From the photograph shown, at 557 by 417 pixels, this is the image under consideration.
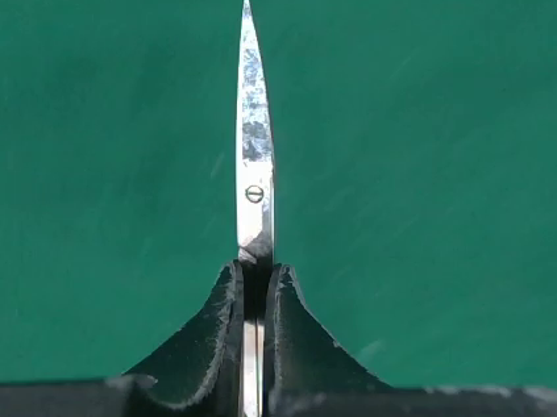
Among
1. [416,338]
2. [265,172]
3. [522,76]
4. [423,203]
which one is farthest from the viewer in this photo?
[416,338]

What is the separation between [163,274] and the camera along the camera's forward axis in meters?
0.250

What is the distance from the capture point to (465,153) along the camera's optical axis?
227 millimetres

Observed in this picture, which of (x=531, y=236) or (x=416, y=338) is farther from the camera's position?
(x=416, y=338)

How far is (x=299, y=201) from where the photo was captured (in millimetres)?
235

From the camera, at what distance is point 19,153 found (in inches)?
8.90

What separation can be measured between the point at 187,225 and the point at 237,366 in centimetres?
16.4

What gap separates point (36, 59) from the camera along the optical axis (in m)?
0.211

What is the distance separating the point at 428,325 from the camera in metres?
0.262

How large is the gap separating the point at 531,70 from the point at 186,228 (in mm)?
168

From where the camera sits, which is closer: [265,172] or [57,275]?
[265,172]

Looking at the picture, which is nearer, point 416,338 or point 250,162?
point 250,162

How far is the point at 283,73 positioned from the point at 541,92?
0.369 ft

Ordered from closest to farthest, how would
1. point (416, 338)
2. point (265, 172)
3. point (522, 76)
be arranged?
point (265, 172), point (522, 76), point (416, 338)

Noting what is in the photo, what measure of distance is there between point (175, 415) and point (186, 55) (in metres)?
0.188

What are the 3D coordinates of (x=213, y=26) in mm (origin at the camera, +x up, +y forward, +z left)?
(74, 205, 26)

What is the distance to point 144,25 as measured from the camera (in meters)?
0.205

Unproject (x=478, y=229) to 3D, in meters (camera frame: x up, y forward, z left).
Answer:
(-0.010, 0.242, -0.095)

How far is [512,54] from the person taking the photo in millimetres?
210

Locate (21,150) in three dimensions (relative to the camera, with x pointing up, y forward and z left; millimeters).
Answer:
(25, 226, 112)

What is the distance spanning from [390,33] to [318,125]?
0.048 meters

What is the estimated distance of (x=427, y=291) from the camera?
0.834ft

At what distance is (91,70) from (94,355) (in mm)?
145
